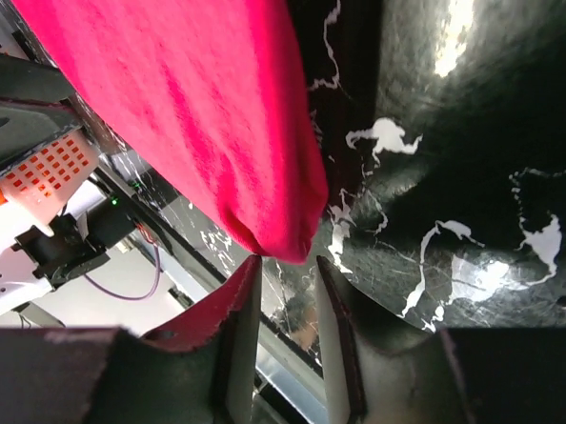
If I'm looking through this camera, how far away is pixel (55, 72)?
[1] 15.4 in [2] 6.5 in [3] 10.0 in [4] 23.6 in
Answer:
3
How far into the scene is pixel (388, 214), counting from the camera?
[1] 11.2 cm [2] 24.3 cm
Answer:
1
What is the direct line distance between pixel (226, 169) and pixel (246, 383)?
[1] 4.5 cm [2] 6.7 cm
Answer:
2
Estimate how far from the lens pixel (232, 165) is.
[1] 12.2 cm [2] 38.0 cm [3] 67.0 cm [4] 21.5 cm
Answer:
1
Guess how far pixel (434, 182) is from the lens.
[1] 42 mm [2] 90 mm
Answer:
2
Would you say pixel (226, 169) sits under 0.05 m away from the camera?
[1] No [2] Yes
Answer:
1
